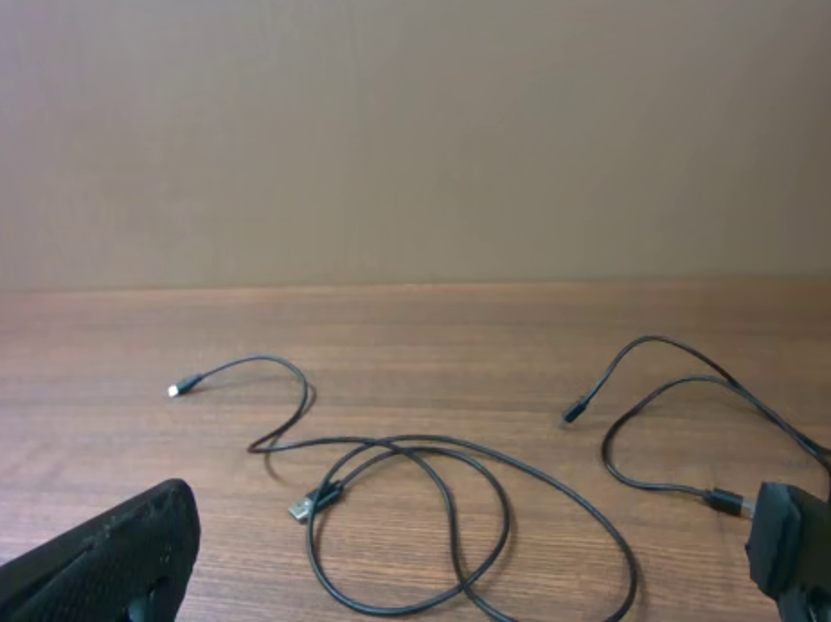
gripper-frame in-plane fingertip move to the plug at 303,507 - left: 11.1 cm, down: 19.3 cm
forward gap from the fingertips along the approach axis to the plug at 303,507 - 19.6 cm
